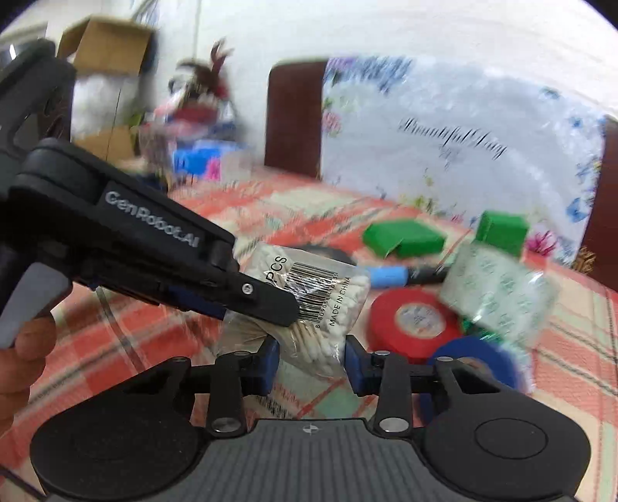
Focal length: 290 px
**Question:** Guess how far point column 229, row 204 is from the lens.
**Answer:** 39.4 cm

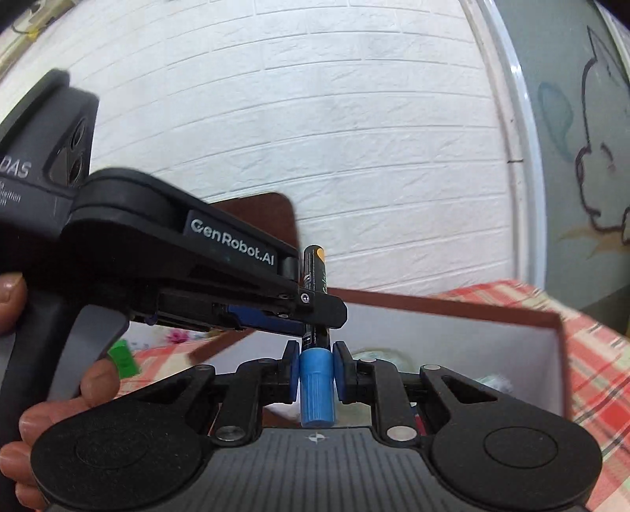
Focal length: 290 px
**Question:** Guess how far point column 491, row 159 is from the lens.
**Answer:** 49.6 cm

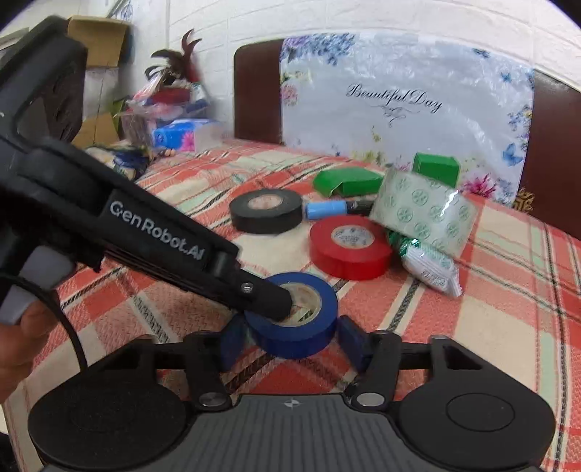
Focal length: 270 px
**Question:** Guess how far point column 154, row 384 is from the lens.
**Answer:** 5.7 cm

